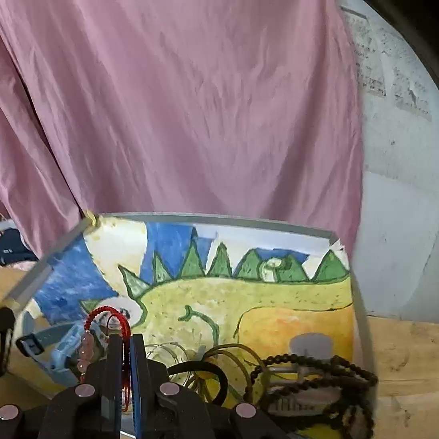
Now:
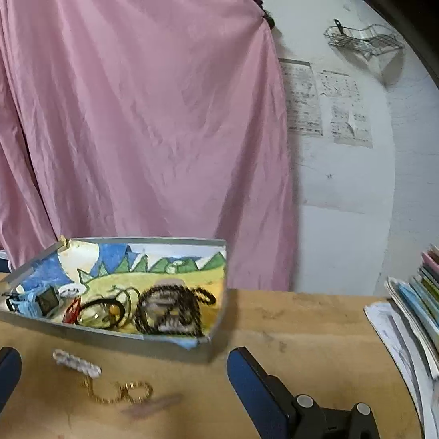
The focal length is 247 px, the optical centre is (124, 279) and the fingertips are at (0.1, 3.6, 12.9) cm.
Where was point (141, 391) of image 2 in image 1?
out of view
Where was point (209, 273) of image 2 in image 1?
[327, 289]
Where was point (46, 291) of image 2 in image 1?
[82, 342]
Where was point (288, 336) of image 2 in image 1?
[412, 400]
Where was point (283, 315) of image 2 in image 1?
[406, 365]
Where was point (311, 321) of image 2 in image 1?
[425, 370]
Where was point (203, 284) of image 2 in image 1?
[324, 313]
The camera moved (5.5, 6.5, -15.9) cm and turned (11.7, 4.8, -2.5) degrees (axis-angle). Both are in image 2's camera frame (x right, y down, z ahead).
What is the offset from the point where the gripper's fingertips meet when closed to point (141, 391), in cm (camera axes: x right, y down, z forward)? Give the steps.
Same point in image 1: out of view, so can't triangulate
Depth by eye ≈ 21.3 cm
Right of the camera ≈ 1.6 cm
Down from the camera ≈ 10.4 cm
Offset = (right, down, depth) − fingertips = (1.6, 10.4, 21.3) − (0.1, 3.6, 12.9) = (1.5, 6.8, 8.4) cm
Between the fingers? no
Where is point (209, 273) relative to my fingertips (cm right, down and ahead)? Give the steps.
Same point in image 1: (327, 289)
Lens distortion: too large to triangulate
Depth by eye ≈ 34.5 cm
Right of the camera ≈ 12.5 cm
Down from the camera ≈ -0.9 cm
Offset = (right, down, depth) − fingertips = (12.5, -0.9, 34.5) − (0.1, 3.6, 12.9) = (12.4, -4.5, 21.6) cm
Between the fingers? no
